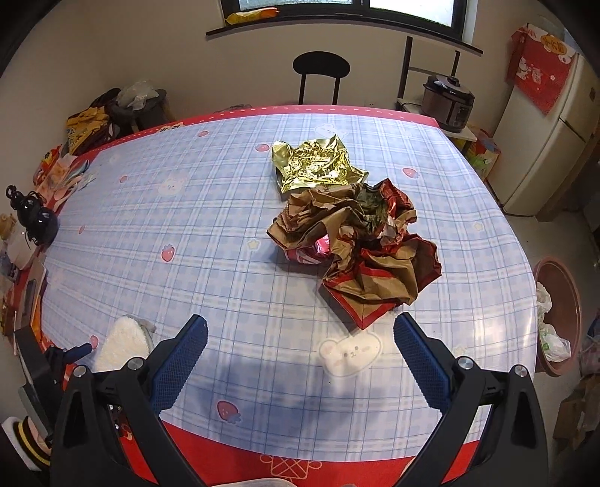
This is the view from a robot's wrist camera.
depth to the spot at column 461, row 195 (meters):
0.315
depth of the spot at column 206, row 93 (meters):
1.038
depth at the gold foil wrapper at column 317, row 165 (meters):
0.349
the crumpled paper at column 360, row 247 distance from viewpoint (meters):
0.217
the spot at column 333, row 423 distance from lens (meters):
0.190
estimated depth of the spot at column 360, row 361 (meters):
0.221
depth reading for the spot at column 211, row 121 (meters):
0.488
the spot at column 233, row 254 depth (from camera) (meters):
0.297
